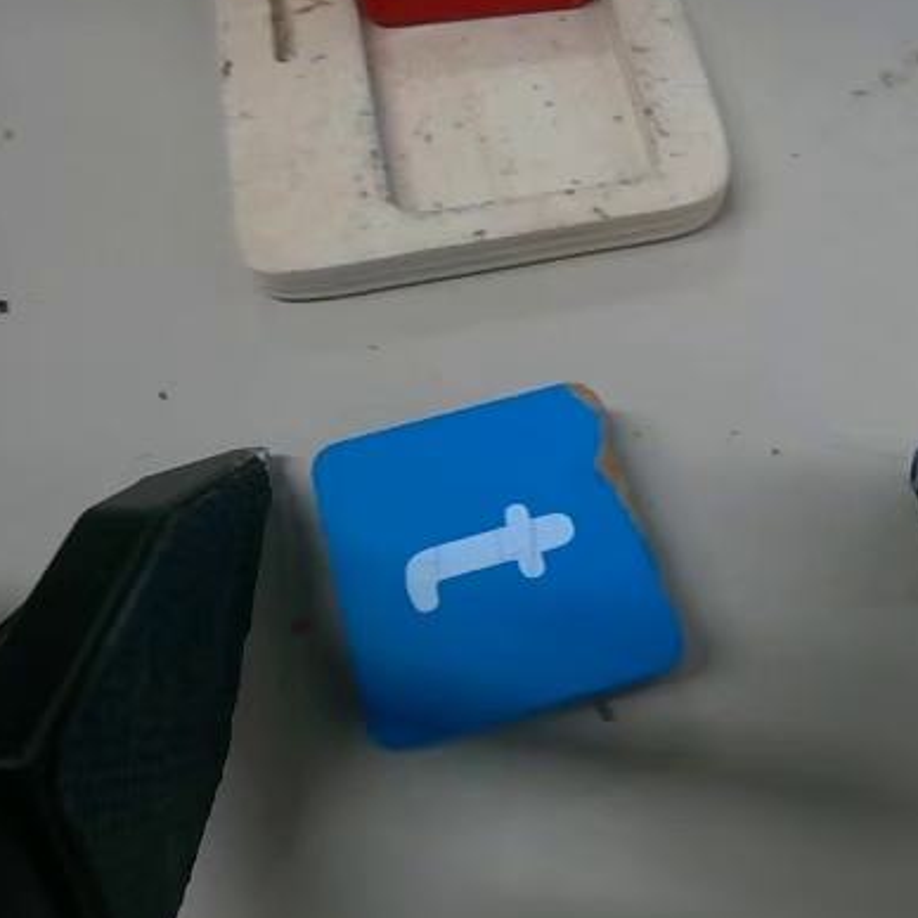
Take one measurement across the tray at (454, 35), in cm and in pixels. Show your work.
True size ≈ 6.0 cm
Edges: (224, 59), (683, 13)
Size in pixels = √((683 - 224)² + (59 - 13)²) = 461 px
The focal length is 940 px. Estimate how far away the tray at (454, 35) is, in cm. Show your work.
Distance from the camera = focal length × true size / size in pixels = 940 × 6.0 / 461 = 12.2 cm
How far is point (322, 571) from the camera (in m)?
0.098
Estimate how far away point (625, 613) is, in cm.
9.0
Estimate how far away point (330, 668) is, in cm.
9.3
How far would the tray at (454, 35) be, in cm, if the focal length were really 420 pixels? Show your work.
Distance from the camera = focal length × true size / size in pixels = 420 × 6.0 / 461 = 5.5 cm
